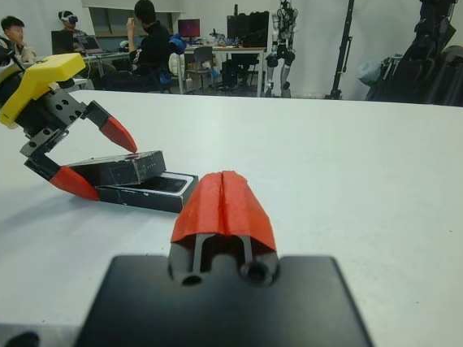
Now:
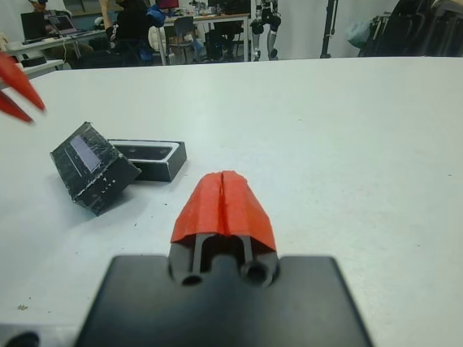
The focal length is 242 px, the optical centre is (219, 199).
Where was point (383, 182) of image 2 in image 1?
[386, 230]
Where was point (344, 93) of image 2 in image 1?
[351, 136]
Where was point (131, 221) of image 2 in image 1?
[143, 248]
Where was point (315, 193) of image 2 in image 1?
[319, 236]
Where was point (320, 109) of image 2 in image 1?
[328, 150]
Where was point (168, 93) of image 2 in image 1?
[185, 122]
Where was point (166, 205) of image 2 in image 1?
hidden
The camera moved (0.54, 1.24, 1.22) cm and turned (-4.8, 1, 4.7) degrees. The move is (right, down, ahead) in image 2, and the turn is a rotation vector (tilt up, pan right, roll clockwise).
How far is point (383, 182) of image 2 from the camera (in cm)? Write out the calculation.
Match in image 1: (386, 230)
Lens distortion: small
Without the rotation = (386, 230) rotated by (4.8, -1, -4.7) degrees = (380, 196)
Parallax in y = 196 - 182 = 14 px
Pixels from centre = 196 - 199 = -3 px
Depth = (focal length * move down - pixels from centre * move ahead) / parallax = (242 * 1.24 - (-3) * 1.22) / 14 = (300.08 - (-3.66)) / 14 = 303.74 / 14 = 21.7 cm
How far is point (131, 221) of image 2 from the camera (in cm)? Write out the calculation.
Match in image 1: (143, 248)
Lens distortion: small
Without the rotation = (143, 248) rotated by (4.8, -1, -4.7) degrees = (143, 234)
Parallax in y = 234 - 221 = 13 px
Pixels from centre = 234 - 199 = 35 px
Depth = (focal length * move down - pixels from centre * move ahead) / parallax = (242 * 1.24 - 35 * 1.22) / 13 = (300.08 - 42.7) / 13 = 257.38 / 13 = 19.8 cm
